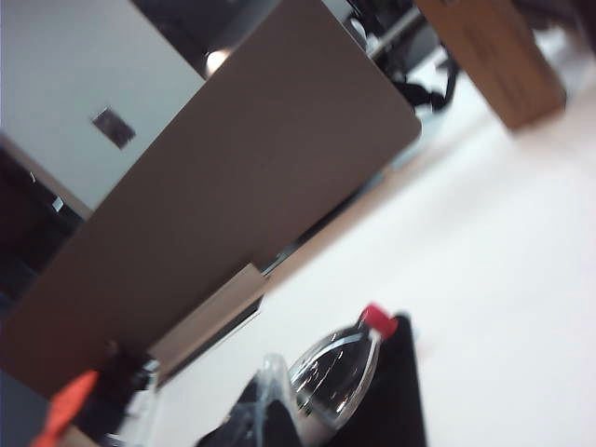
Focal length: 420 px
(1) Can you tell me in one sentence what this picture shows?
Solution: A tilted, slightly blurry view of a white table with a clear bottle with a red cap near a black gripper, a grey-brown partition behind it, and a brown box at the upper right.
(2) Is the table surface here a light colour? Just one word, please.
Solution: Yes
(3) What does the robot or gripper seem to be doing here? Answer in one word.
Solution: Grasping
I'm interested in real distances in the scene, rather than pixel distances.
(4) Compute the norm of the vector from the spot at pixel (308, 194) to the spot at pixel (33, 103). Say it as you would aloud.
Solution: two hundred two centimetres
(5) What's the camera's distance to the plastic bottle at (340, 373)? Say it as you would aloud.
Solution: thirty-six centimetres
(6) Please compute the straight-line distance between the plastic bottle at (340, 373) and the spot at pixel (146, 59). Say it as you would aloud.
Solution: two hundred thirty-nine centimetres
